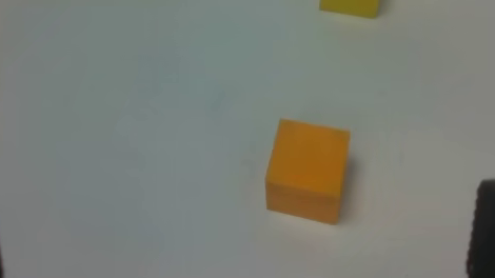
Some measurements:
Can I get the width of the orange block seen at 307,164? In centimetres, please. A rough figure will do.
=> 4 centimetres
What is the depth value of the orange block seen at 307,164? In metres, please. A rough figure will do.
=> 0.35 metres
